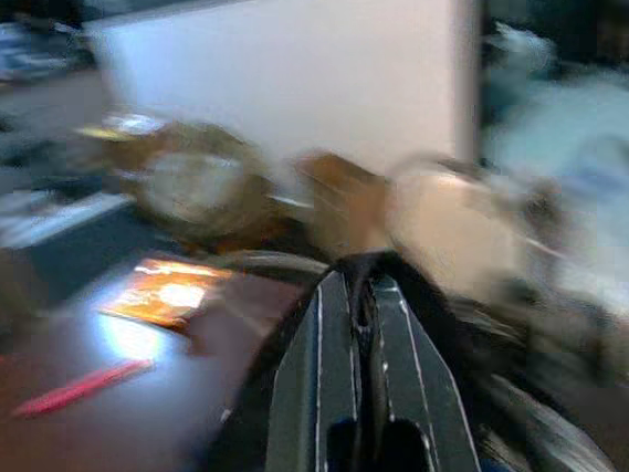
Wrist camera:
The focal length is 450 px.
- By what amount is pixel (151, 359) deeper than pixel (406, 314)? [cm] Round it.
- approx. 46 cm
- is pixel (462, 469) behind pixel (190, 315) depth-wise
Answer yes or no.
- no
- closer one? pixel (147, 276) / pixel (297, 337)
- pixel (297, 337)
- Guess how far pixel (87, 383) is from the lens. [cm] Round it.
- approx. 53 cm
